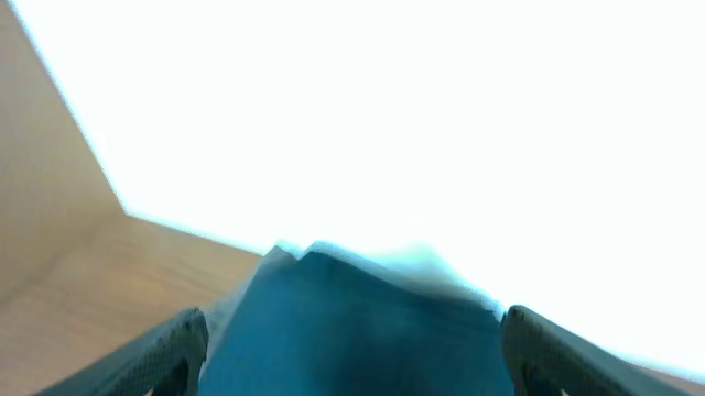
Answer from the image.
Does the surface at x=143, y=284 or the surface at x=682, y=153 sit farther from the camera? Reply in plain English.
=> In this photo, of the surface at x=143, y=284 and the surface at x=682, y=153, the more distant one is the surface at x=143, y=284.
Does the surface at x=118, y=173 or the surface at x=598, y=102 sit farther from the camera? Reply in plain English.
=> In this photo, of the surface at x=118, y=173 and the surface at x=598, y=102, the more distant one is the surface at x=118, y=173.
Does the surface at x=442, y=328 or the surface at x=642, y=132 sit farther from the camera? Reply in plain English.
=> In this photo, of the surface at x=442, y=328 and the surface at x=642, y=132, the more distant one is the surface at x=442, y=328.
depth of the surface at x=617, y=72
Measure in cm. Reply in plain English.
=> From the lens, the surface at x=617, y=72 is about 19.8cm away.
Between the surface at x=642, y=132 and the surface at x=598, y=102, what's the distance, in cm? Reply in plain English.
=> In the real scene, the surface at x=642, y=132 and the surface at x=598, y=102 are separated by 3.2cm, point to point.
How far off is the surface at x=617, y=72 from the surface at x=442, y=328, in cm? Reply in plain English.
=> Measured point to point, the surface at x=442, y=328 and the surface at x=617, y=72 are 23.8cm apart.
